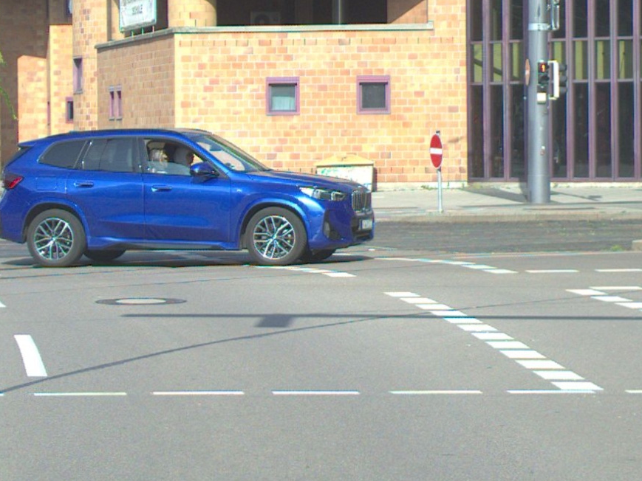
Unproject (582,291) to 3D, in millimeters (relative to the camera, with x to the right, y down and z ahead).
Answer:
(2481, 484, 24082)

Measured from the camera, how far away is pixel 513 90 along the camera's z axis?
67.1 m

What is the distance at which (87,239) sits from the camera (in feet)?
97.7

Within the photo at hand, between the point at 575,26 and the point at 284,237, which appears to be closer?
the point at 284,237

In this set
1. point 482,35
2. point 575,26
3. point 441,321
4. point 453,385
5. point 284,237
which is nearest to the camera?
point 453,385

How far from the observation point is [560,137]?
58.9m

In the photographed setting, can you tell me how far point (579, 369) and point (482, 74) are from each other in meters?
50.4

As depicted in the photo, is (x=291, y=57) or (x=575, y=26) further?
(x=291, y=57)

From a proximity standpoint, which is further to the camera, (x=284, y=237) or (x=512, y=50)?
(x=512, y=50)

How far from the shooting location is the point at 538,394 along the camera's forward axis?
15293 millimetres

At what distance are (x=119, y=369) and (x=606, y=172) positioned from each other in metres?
50.4

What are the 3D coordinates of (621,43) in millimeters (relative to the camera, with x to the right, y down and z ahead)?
(7793, -5081, 65637)

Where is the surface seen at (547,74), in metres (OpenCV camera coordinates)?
(5.92, -4.32, 66.42)

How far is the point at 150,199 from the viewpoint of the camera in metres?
29.5

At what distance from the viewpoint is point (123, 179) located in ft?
97.0

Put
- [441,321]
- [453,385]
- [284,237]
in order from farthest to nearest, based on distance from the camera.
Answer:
1. [284,237]
2. [441,321]
3. [453,385]

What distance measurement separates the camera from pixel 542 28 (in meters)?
66.6

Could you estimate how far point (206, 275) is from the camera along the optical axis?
87.0 ft

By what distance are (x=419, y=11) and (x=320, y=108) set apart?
14.3 feet

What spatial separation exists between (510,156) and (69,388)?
5243 centimetres

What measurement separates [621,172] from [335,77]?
795cm

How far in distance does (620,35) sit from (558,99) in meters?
7.26

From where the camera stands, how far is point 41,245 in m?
29.9
